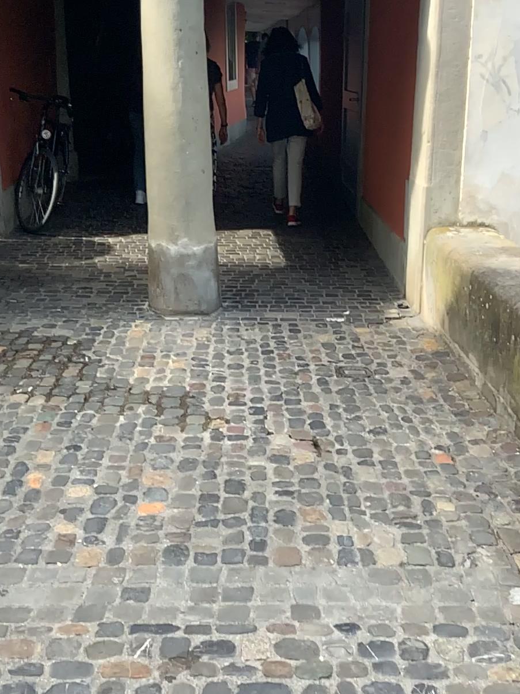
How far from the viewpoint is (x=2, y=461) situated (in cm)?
370

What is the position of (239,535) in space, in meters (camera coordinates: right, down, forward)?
(-0.07, 0.65, 3.15)

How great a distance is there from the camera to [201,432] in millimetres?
3990

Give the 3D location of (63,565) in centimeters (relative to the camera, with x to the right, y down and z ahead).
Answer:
(-63, 70, 295)

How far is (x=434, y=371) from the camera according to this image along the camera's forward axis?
4766 mm

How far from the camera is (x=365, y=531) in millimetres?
3193

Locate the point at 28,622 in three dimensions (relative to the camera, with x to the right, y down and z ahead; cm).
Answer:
(-67, 79, 265)

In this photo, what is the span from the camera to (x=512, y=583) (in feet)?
9.50

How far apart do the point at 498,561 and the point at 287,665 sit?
934mm

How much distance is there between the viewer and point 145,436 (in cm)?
394

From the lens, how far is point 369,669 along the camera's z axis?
96.3 inches

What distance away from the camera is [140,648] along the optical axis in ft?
8.29

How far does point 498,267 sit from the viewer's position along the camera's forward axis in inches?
182
